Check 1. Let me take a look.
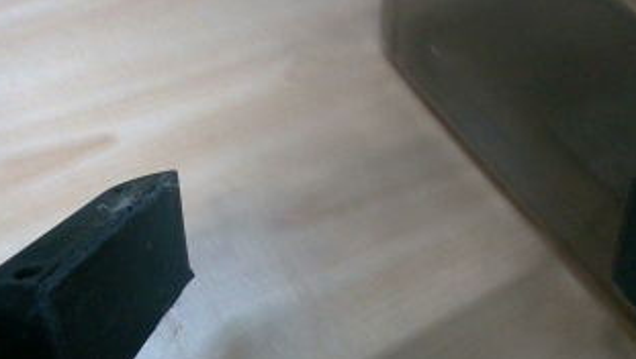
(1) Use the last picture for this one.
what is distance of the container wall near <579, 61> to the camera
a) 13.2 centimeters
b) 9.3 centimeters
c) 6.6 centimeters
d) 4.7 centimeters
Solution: b
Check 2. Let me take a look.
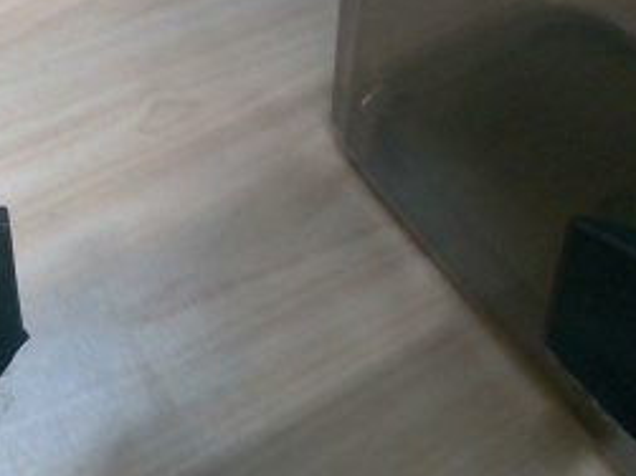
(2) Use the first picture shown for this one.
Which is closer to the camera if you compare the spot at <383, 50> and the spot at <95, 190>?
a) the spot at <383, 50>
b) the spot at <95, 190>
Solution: b
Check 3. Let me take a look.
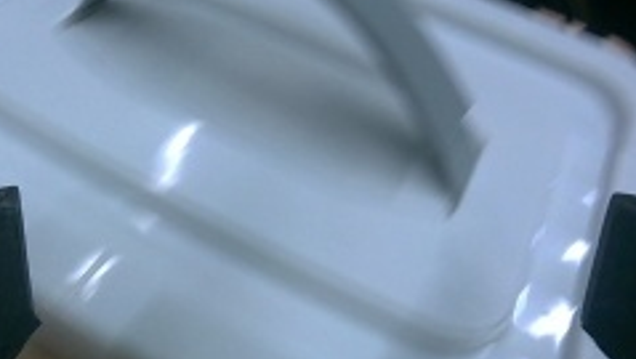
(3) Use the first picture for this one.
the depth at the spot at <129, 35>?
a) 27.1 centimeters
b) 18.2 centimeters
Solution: b
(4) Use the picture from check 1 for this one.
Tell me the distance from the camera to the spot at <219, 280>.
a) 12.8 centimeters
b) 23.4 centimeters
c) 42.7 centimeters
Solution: a
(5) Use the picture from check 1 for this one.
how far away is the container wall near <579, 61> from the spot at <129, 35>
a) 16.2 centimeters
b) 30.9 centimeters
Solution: a
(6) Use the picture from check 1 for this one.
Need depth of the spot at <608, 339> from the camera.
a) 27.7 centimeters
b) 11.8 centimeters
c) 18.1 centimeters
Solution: b
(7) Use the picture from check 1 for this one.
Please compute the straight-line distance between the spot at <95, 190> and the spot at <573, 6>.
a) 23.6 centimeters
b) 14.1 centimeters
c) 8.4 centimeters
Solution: b
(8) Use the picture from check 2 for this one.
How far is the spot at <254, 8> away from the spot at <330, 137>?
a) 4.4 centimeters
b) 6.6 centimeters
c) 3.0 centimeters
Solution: b
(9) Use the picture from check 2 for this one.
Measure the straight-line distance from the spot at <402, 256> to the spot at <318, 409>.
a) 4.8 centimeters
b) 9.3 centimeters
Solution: a
